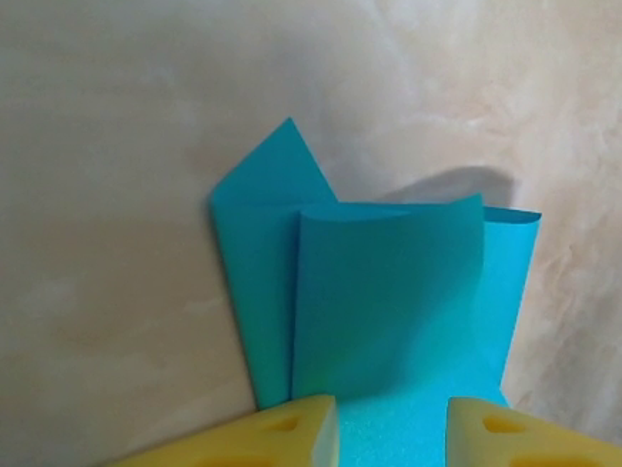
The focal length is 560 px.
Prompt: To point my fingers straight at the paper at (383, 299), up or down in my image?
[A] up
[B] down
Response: A

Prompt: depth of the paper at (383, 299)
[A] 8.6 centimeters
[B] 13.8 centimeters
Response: A

